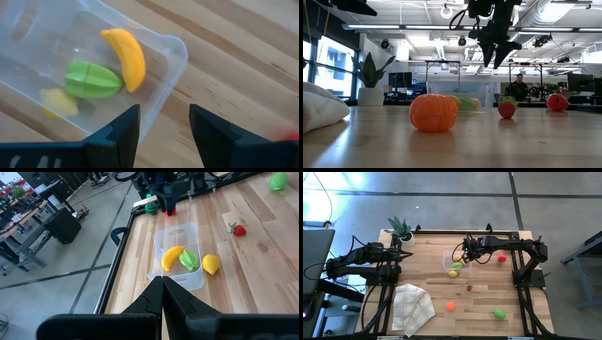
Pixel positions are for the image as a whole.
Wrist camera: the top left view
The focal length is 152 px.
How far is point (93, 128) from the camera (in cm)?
25.0
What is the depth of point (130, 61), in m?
0.210
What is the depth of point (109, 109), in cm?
24.9
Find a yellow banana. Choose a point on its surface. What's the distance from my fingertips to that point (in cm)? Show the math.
Where the fingertips would meet: at (166, 109), depth ≈ 10.9 cm
Yellow banana: at (126, 55), depth ≈ 21.1 cm
Forward = object depth - fingertip depth = 21.1 - 10.9 = 10.2 cm
Right of the fingertips ≈ -4.6 cm
Down from the fingertips ≈ -5.8 cm
Distance = sqrt(forward^2 + right^2 + down^2) = sqrt(10.2^2 + (-4.6)^2 + (-5.8)^2) = 12.6 cm
